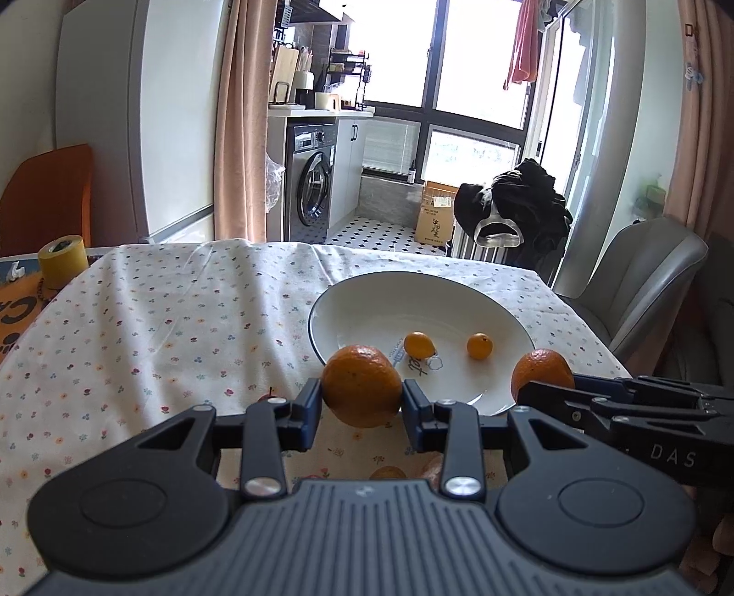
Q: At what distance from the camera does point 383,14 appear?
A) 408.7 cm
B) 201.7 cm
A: B
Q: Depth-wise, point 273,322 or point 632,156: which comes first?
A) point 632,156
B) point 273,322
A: B
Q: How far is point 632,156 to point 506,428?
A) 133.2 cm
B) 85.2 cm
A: A
